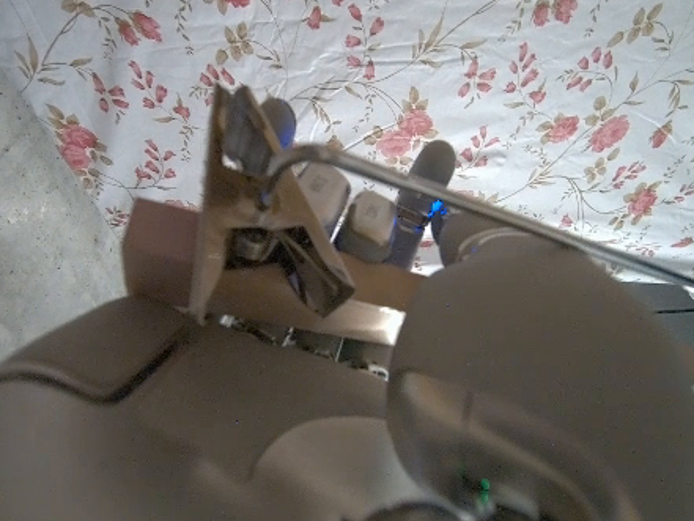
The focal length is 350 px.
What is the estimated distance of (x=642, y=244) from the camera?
922 mm

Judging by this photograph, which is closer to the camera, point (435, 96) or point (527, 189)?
point (435, 96)

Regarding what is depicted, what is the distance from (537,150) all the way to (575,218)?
0.22 metres

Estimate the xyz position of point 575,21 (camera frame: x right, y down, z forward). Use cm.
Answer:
(31.8, -31.2, 53.7)

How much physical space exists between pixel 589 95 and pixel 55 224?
1.02 metres

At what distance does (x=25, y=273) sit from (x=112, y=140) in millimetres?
295

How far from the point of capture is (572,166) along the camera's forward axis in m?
0.71

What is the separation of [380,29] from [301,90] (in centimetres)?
13.6

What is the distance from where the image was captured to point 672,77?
0.62 meters

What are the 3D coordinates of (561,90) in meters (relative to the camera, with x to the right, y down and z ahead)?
(0.338, -0.251, 0.605)

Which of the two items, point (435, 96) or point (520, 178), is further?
point (520, 178)

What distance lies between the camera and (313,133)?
597 mm

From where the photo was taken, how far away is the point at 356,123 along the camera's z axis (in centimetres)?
59.6

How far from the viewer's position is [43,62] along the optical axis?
46.7 cm

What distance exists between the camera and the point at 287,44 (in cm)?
50.1

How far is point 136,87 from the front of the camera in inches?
19.99

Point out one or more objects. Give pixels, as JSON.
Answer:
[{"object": "wooden bar", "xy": [224, 211]}]

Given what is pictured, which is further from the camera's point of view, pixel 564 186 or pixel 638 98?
pixel 564 186
